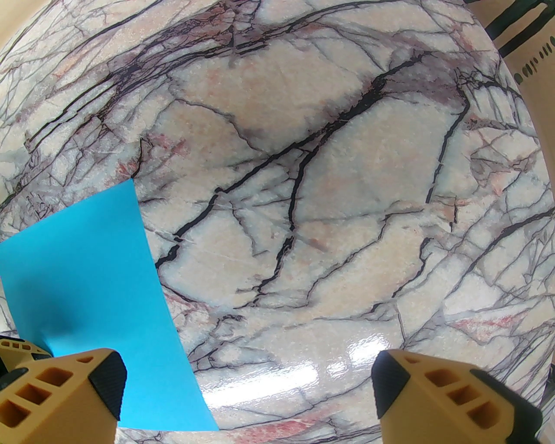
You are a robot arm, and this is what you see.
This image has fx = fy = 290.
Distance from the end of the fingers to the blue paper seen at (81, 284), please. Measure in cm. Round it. about 16 centimetres
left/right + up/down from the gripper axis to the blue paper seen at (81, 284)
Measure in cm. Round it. left: 13 centimetres; down: 4 centimetres
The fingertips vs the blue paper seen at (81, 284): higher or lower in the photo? lower
